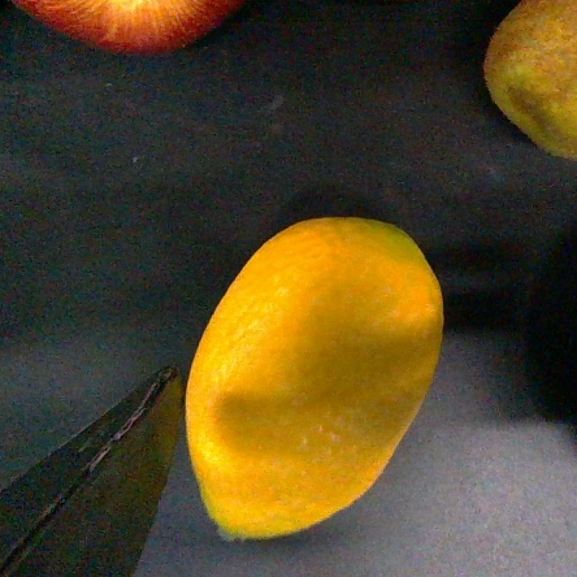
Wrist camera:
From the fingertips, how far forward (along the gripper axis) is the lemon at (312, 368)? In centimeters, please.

0.8 cm

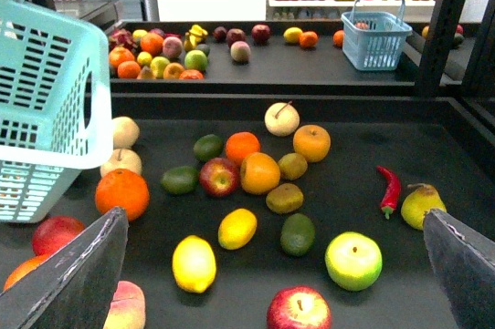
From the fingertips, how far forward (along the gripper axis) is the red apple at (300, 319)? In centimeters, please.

20.2 cm

